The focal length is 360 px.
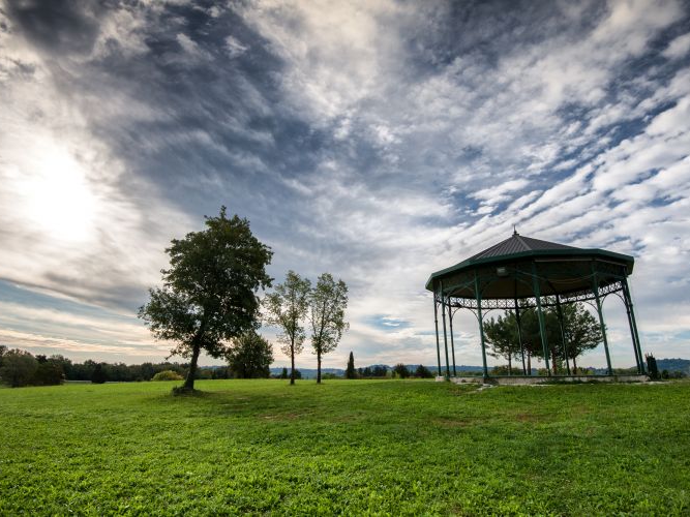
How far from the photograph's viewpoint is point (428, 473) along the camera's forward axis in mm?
7876

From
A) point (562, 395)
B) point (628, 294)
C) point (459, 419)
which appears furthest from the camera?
point (628, 294)

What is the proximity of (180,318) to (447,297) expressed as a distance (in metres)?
19.2

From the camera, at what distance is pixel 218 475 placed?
315 inches

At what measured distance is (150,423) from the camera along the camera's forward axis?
13.9 metres

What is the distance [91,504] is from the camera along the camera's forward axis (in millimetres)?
6648

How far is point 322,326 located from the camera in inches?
1515

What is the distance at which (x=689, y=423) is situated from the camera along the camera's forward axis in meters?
10.1

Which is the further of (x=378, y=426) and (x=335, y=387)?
(x=335, y=387)

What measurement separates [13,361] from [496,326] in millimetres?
67421

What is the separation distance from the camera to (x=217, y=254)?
26.0 meters

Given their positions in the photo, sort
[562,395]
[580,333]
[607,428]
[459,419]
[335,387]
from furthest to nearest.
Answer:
[580,333], [335,387], [562,395], [459,419], [607,428]

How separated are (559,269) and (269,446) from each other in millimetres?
20360

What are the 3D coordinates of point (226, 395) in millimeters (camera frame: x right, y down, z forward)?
(-8120, 9414, 24389)

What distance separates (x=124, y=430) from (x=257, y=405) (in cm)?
711

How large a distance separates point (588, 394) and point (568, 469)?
32.9 feet

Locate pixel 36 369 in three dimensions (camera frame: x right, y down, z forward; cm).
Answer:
(-4414, 1603, 5150)

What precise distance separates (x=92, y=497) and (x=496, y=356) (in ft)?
155

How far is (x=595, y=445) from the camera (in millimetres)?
9007

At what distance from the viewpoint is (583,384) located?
1838cm

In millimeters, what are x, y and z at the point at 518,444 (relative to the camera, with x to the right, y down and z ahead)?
(4695, 5033, 9529)

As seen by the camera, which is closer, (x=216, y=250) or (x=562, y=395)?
(x=562, y=395)

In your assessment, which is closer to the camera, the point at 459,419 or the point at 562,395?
the point at 459,419
